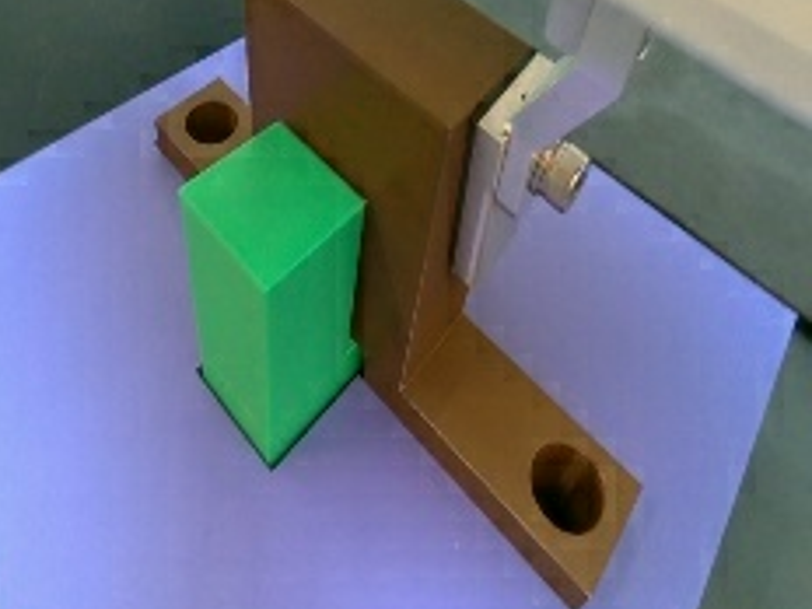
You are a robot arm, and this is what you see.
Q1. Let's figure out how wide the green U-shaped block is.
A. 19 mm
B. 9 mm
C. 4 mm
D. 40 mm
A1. D.

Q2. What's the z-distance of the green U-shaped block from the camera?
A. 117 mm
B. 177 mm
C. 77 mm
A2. A.

